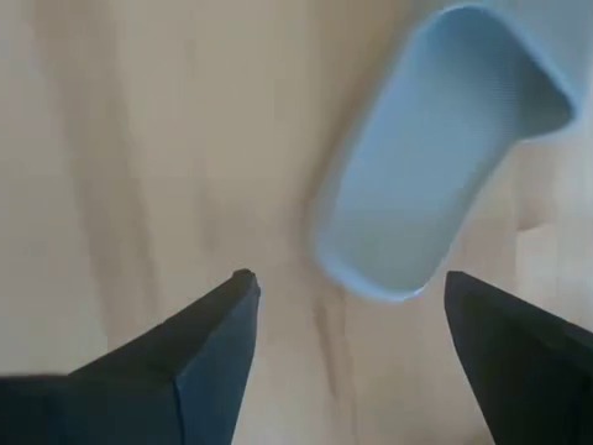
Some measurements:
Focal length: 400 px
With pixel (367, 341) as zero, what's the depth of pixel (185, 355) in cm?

-18.6 centimeters

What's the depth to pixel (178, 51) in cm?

20.3 centimeters

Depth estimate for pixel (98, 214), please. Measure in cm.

19.9 centimeters

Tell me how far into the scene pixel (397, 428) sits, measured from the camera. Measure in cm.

26.1 centimeters

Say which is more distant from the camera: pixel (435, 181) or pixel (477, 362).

pixel (435, 181)

